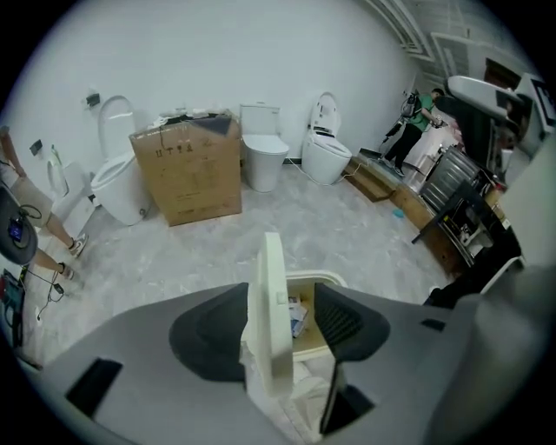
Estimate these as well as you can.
What's the depth to the surface at (222,133) (cm)? Tell me briefly.
That's 53.3cm.
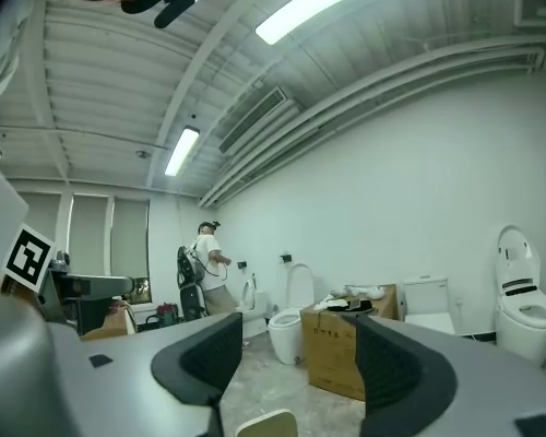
What's the depth to the surface at (404,207) (cm)? Tell me briefly.
That's 128.1cm.
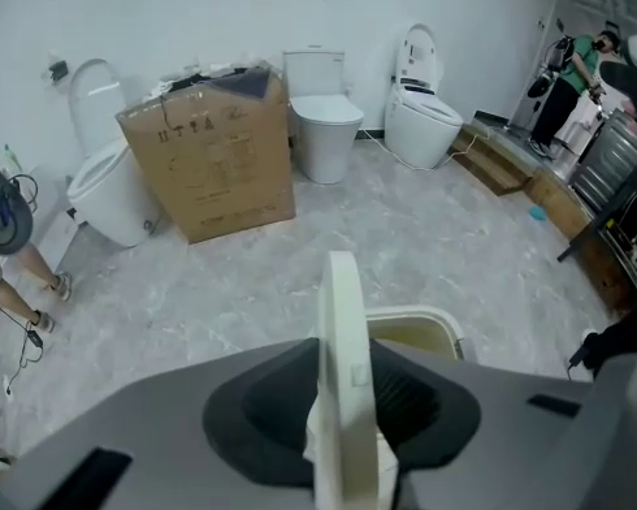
What's the depth to the surface at (430,328) (cm)? Tell me briefly.
That's 31.8cm.
